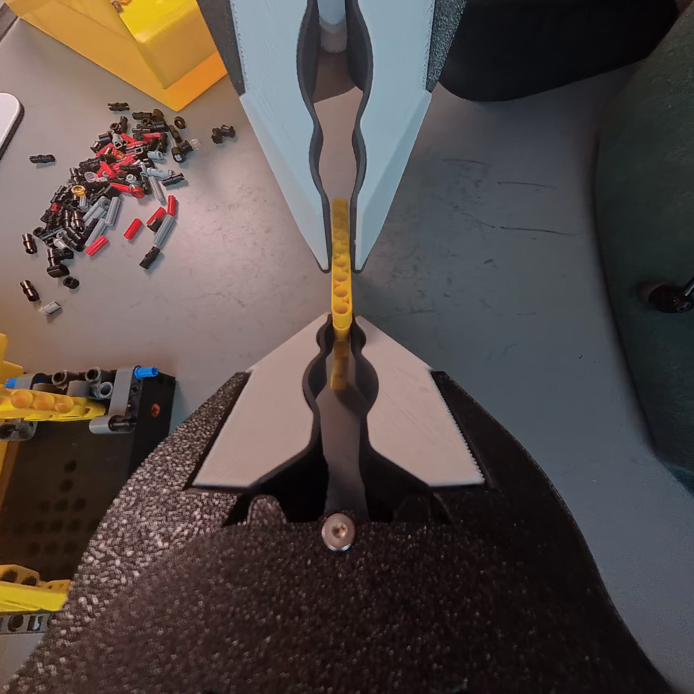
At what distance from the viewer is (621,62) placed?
8.60 inches

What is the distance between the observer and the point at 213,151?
226 millimetres

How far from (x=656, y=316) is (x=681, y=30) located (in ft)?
0.455

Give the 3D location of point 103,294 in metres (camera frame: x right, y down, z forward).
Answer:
(-0.159, -0.035, 0.191)

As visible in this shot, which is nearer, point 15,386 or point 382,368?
point 382,368

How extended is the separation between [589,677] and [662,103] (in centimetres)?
23.4

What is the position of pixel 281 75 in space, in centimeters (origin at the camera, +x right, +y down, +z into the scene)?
(-2.2, -8.9, 9.6)

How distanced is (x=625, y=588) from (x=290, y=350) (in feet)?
0.566

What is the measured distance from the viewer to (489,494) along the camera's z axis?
62mm

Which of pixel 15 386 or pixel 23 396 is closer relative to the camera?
pixel 23 396

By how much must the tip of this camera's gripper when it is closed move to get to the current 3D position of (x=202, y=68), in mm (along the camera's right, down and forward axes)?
(-113, -204, 76)

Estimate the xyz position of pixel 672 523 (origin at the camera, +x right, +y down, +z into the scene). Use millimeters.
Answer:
(145, 79, 129)

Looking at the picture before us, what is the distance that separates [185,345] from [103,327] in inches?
2.25

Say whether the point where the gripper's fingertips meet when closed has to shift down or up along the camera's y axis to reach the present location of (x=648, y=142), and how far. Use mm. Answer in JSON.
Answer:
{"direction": "up", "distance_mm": 92}

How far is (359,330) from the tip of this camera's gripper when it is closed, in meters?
0.033

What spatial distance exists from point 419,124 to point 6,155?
0.344 meters

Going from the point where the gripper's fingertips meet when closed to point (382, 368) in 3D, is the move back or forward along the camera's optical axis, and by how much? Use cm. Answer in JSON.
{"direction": "back", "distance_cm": 5.4}

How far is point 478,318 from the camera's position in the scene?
6.59 inches

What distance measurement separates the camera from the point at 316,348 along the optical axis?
0.108 m

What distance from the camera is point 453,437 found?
0.074m

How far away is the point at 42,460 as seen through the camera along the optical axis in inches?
5.27

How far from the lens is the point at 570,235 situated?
180 mm

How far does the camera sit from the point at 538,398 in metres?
0.151

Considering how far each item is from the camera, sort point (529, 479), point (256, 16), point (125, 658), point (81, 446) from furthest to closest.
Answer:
point (81, 446) → point (256, 16) → point (529, 479) → point (125, 658)

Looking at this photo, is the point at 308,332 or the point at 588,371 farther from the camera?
the point at 588,371

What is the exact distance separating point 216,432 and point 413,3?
140 mm

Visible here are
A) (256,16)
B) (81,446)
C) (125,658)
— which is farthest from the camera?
(81,446)
